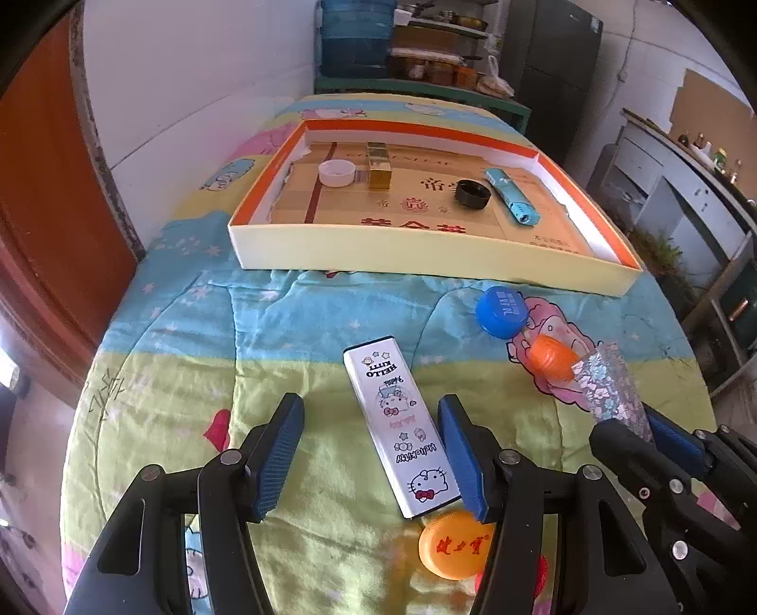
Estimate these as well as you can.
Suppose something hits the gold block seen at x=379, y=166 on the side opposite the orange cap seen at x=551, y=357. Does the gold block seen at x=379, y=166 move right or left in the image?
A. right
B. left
A

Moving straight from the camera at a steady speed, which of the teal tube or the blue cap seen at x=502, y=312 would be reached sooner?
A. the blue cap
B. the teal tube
A

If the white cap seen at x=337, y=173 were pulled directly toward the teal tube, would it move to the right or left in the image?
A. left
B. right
B

